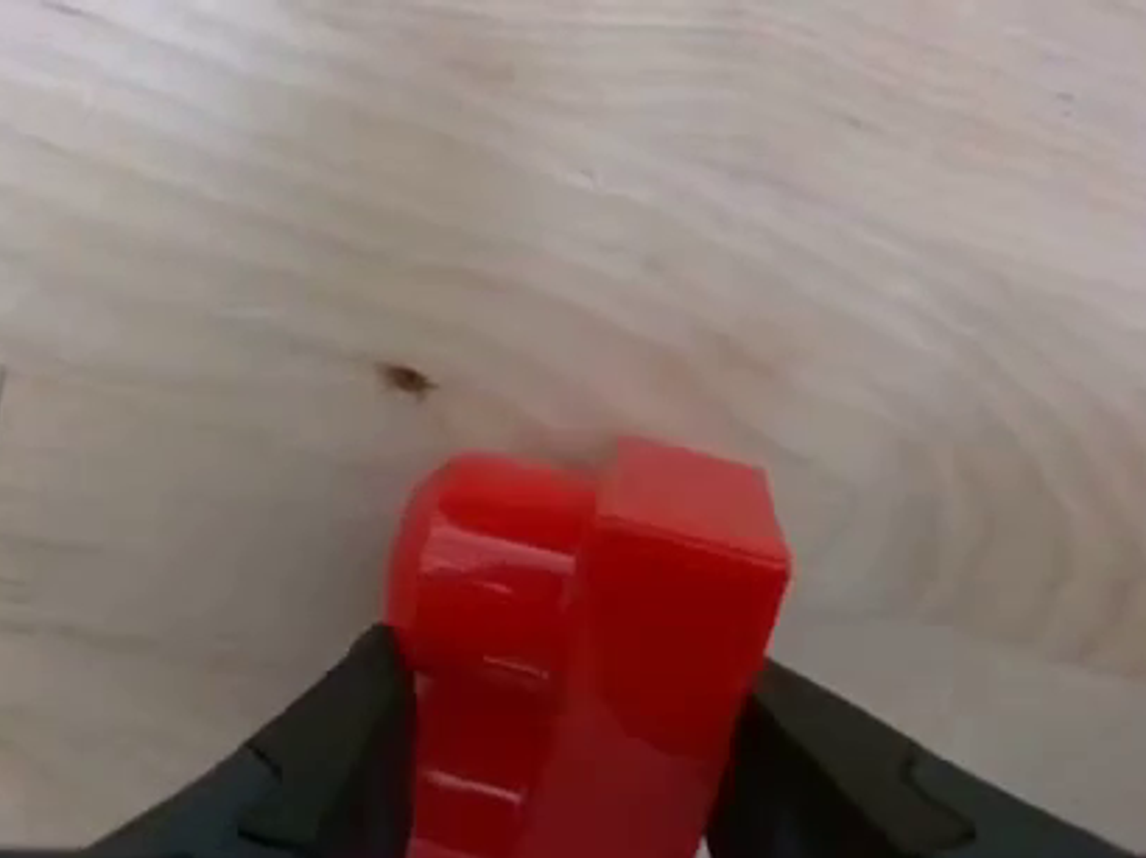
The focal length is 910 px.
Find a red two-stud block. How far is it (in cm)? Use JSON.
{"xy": [588, 588], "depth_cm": 8.7}
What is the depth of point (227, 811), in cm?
6.2
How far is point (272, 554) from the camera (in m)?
0.119
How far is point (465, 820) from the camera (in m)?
0.100
